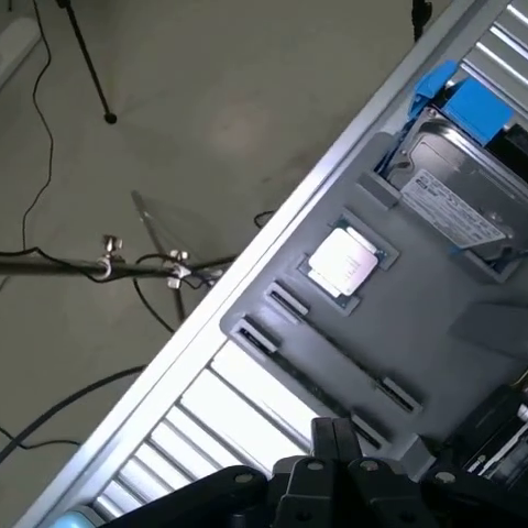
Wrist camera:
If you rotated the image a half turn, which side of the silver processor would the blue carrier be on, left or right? left
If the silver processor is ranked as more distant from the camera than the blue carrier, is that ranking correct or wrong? correct
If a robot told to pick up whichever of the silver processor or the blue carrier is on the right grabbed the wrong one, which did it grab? the silver processor
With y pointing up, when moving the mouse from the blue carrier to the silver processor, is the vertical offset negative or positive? negative
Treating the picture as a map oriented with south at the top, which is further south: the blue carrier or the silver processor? the blue carrier
